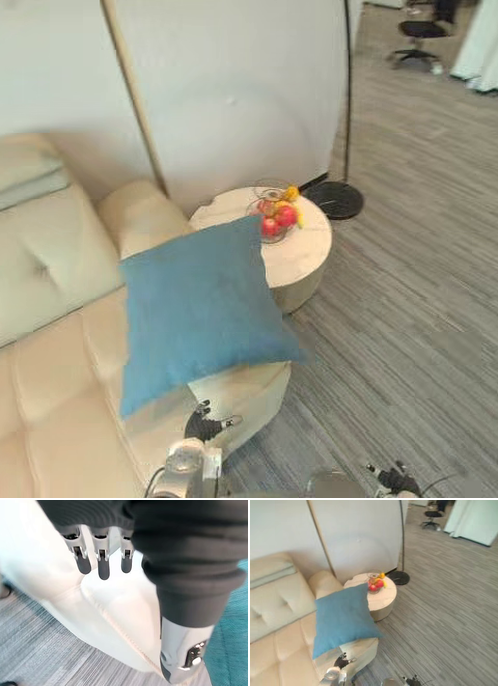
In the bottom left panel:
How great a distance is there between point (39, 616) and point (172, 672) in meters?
0.61

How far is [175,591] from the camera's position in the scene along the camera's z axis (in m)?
0.06

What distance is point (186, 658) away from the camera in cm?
7.1

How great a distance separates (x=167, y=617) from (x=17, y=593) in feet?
2.08

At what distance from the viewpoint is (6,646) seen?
0.49 meters

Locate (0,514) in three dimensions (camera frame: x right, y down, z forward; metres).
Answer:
(-0.188, -0.119, 0.224)

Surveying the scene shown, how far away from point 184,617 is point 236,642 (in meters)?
0.15

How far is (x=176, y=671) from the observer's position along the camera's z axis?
7.8cm

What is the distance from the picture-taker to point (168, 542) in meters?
0.05

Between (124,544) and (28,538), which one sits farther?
(28,538)

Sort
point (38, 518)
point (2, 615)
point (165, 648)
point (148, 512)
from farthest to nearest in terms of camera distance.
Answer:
point (2, 615) > point (38, 518) > point (165, 648) > point (148, 512)

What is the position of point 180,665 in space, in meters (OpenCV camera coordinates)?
(0.032, 0.040, 0.074)

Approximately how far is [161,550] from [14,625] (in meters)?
0.64

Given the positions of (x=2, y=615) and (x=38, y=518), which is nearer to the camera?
(x=38, y=518)

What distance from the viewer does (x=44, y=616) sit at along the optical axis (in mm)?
573

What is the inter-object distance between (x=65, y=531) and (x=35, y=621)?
562mm

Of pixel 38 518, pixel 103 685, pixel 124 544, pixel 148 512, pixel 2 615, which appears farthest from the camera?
pixel 103 685

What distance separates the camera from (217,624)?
17.0 centimetres

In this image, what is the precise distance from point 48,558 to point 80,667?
546mm

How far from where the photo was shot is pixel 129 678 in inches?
29.56

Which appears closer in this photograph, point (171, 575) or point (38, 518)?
point (171, 575)

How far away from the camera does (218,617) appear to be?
0.06 metres

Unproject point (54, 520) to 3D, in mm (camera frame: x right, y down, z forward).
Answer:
(-37, -39, 79)
